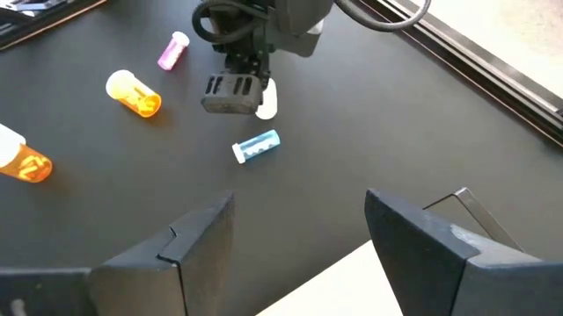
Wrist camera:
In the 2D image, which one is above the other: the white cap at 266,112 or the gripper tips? The white cap at 266,112.
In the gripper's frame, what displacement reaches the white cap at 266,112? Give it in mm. 30 to the left, 30 down and 321 forward
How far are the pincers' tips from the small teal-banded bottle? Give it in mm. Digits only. 283
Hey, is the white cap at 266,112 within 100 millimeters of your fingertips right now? No.
